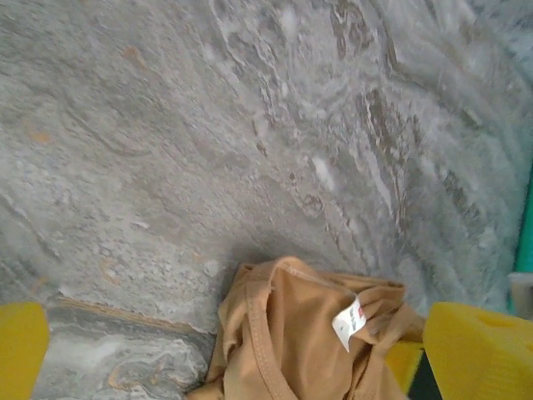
### If you covered the half of the photo that does show the white label at <350, 320>, which half would stay visible, left or right?
left

### In a per-half count of items, which half's total, right or left, does the white label at <350, 320> not add to?
left

